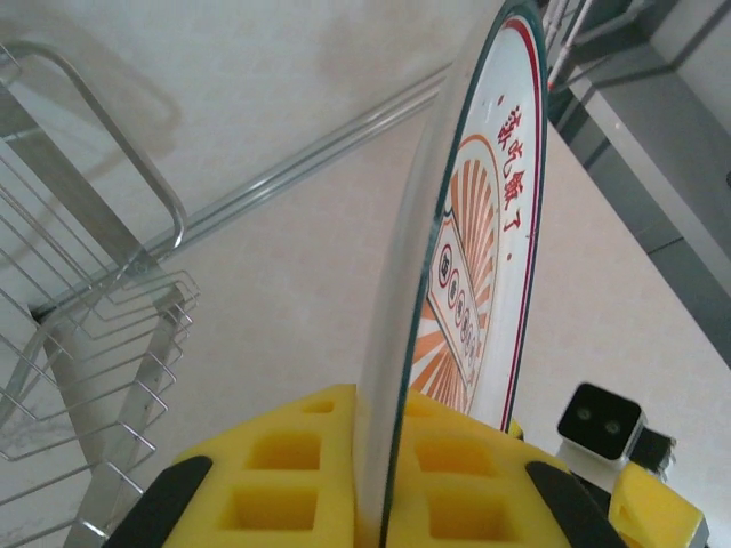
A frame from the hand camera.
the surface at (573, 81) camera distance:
293.3 cm
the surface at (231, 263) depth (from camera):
77.9 cm
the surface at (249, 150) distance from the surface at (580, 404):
57.6 cm
